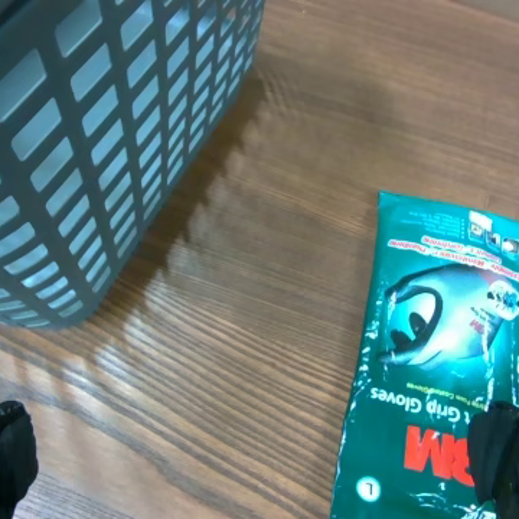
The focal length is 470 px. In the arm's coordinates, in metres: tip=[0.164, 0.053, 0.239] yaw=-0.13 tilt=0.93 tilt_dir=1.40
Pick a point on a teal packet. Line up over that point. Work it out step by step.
Teal packet: at (441, 362)
Where the gripper would land: (233, 478)
Gap right in the image: about 0.155 m
Gap up in the image: about 0.081 m
Image right, in the arm's axes = (cos(yaw), sin(yaw)) = (cos(-0.13), sin(-0.13)) = (0.992, -0.130)
Image up, in the arm's axes = (-sin(yaw), cos(yaw)) = (0.130, 0.992)
Move = gap right * image right + gap up * image up = 0.155 * (0.992, -0.130) + 0.081 * (0.130, 0.992) = (0.164, 0.060) m
Goal = tip + move = (0.164, 0.053) + (0.164, 0.060) = (0.328, 0.113) m
Length of the move = sqrt(0.164^2 + 0.060^2) = 0.175 m
Lined up already (within 0.02 m)? 0.175 >= 0.02, so no
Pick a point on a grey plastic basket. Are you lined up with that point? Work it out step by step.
Grey plastic basket: at (0, 146)
Where the gripper would land: (233, 478)
Gap right in the image: about -0.089 m
Gap up in the image: about 0.098 m
Image right, in the arm's axes = (cos(yaw), sin(yaw)) = (cos(-0.13), sin(-0.13)) = (0.992, -0.130)
Image up, in the arm's axes = (-sin(yaw), cos(yaw)) = (0.130, 0.992)
Move = gap right * image right + gap up * image up = -0.089 * (0.992, -0.130) + 0.098 * (0.130, 0.992) = (-0.076, 0.109) m
Goal = tip + move = (0.164, 0.053) + (-0.076, 0.109) = (0.088, 0.162) m
Length of the move = sqrt((-0.076)^2 + 0.109^2) = 0.133 m
Lined up (within 0.02 m)? 0.133 >= 0.02, so no
